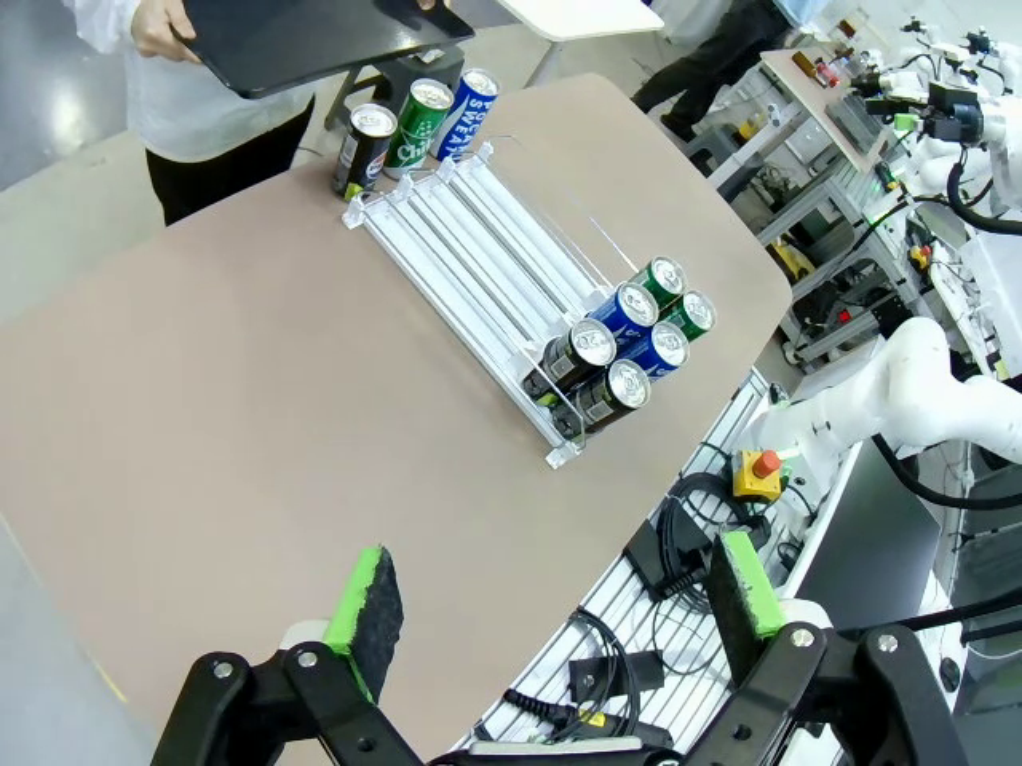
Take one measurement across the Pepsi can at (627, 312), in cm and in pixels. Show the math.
Real size: about 5.3 cm
Endpoints: (612, 296), (646, 332)
Size in the image = sqrt((646 - 612)^2 + (332 - 296)^2) = 50 px
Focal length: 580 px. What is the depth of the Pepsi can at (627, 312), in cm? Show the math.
Distance from the camera = focal length * real size / size in the image = 580 * 5.3 / 50 = 61.5 cm
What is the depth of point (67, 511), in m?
0.400
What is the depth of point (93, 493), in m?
0.417
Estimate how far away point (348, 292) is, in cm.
60.6
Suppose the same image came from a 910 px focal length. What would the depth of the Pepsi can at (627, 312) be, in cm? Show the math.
Distance from the camera = focal length * real size / size in the image = 910 * 5.3 / 50 = 96.5 cm
